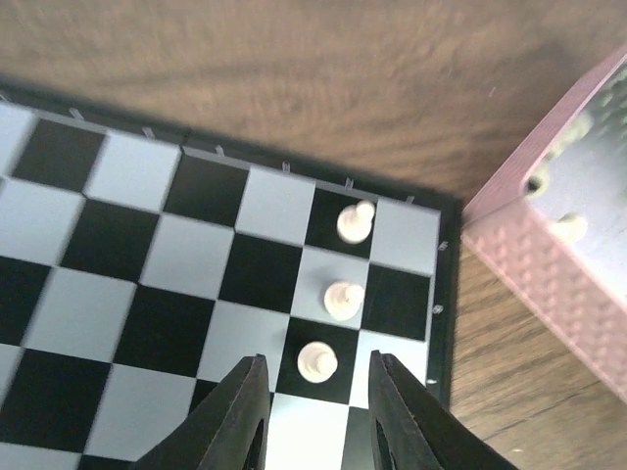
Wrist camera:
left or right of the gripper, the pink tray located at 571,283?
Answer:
right
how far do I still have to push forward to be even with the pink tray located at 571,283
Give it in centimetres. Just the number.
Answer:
7.7
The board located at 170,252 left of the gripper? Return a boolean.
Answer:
true
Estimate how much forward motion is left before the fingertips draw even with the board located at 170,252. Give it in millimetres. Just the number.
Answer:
73
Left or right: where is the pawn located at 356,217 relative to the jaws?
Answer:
right
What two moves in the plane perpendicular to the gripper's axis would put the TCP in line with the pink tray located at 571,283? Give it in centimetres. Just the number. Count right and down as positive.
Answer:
(11.6, 2.0)
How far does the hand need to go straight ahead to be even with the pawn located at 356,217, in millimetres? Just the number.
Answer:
85
